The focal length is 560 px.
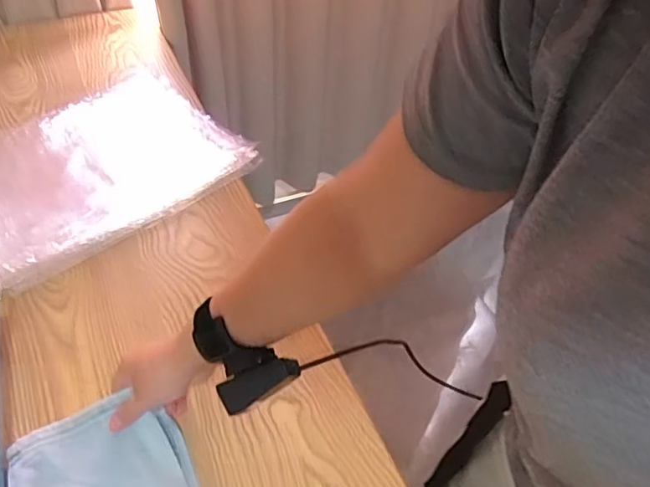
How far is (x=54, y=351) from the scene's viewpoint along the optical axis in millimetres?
609

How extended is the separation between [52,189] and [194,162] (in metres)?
0.205

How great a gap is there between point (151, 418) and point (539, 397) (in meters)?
0.402

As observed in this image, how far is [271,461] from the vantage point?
1.810ft

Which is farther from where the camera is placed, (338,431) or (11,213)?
(11,213)

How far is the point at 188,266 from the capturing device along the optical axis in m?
0.704

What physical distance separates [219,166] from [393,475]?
0.480 m

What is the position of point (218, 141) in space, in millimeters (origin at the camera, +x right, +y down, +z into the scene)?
(-168, -159, 871)

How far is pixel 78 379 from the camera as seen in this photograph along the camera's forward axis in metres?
0.593

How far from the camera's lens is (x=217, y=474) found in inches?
21.38

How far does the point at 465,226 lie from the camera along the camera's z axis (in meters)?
0.365

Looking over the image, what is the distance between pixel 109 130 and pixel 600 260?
0.804 meters

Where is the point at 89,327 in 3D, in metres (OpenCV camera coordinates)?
(-0.270, 0.096, 0.628)

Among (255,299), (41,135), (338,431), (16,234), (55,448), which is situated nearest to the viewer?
(255,299)

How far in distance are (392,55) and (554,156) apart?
1638 mm

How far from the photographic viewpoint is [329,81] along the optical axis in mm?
1845

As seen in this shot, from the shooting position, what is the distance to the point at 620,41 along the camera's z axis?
0.194 meters

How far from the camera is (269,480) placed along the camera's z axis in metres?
0.540

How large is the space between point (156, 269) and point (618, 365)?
0.579 metres

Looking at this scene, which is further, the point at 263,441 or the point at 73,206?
the point at 73,206

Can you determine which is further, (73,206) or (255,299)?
(73,206)

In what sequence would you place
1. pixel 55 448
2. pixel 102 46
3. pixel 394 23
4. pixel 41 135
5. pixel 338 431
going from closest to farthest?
1. pixel 55 448
2. pixel 338 431
3. pixel 41 135
4. pixel 102 46
5. pixel 394 23

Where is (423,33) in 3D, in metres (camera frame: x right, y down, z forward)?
(0.294, -0.632, 1.724)
